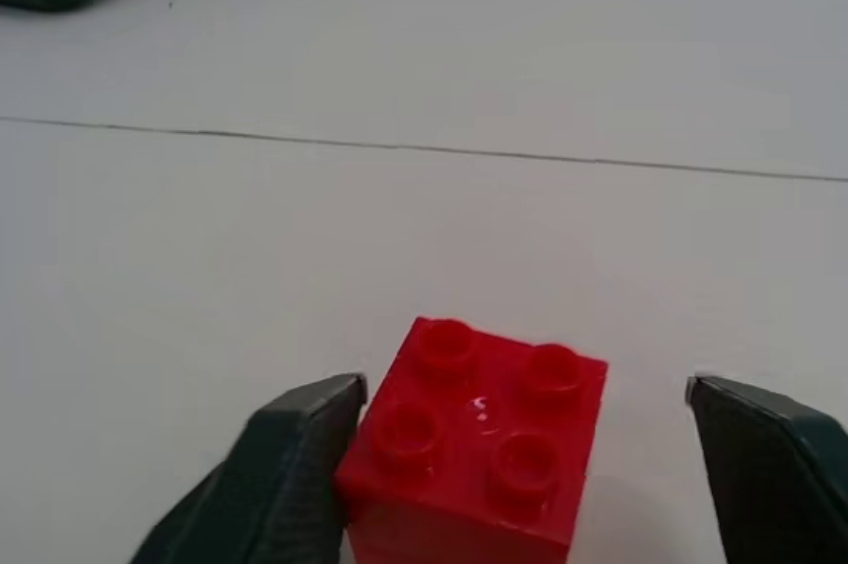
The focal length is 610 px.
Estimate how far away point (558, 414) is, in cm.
8.9
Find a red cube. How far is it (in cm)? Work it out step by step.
Pixel: (473, 474)
Endpoints: (356, 438), (578, 505)
Apparent size = √((578 - 356)² + (505 - 438)²) = 232 px
Actual size ≈ 3.0 cm
Distance from the camera = focal length × actual size / apparent size = 610 × 3.0 / 232 = 7.9 cm
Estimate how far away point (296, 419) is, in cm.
7.2
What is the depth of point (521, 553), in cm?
8.1
